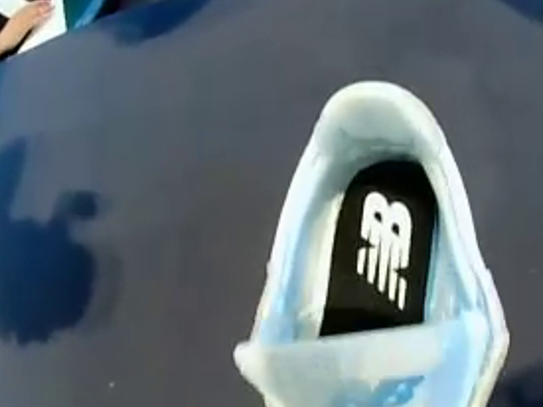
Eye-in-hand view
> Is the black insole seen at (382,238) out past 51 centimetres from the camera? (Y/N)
N
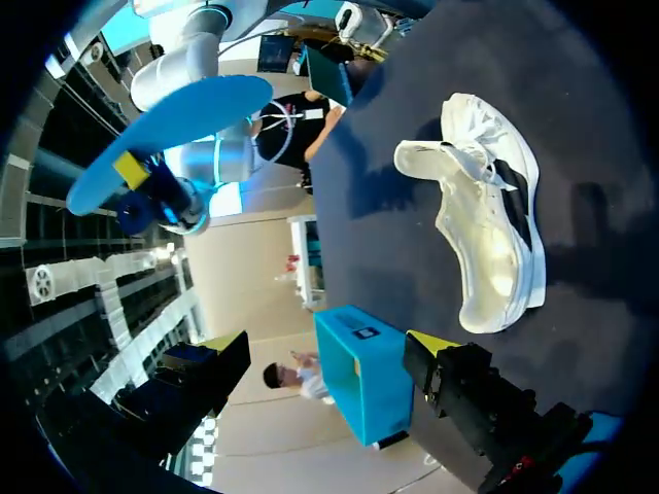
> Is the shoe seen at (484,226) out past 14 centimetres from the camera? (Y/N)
Y
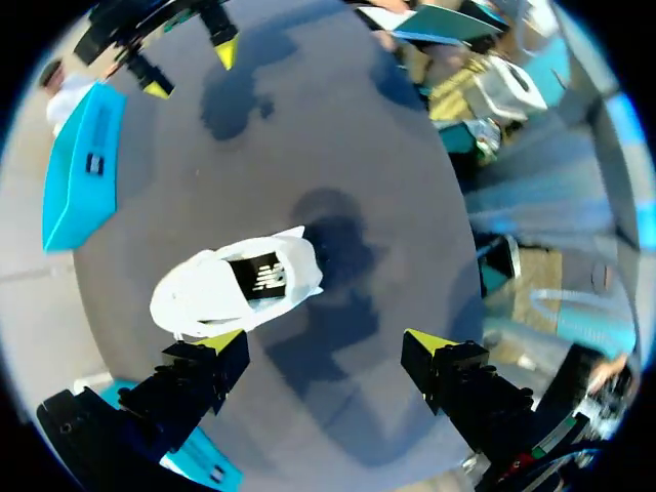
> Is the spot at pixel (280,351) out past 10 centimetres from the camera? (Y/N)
Y
